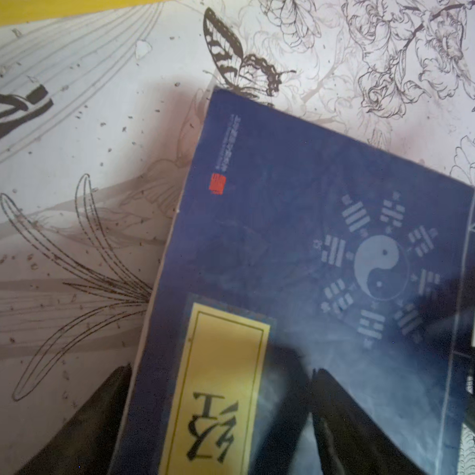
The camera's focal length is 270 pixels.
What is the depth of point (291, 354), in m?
0.094
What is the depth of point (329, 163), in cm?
10.8
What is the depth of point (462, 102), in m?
0.260
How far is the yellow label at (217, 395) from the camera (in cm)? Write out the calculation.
Actual size ≈ 2.7 cm
Edges: (175, 387), (256, 403)
Size in pixels = √((256 − 175)² + (403 − 387)²) = 83 px
Distance = focal length × actual size / size in pixels = 270 × 2.7 / 83 = 8.8 cm
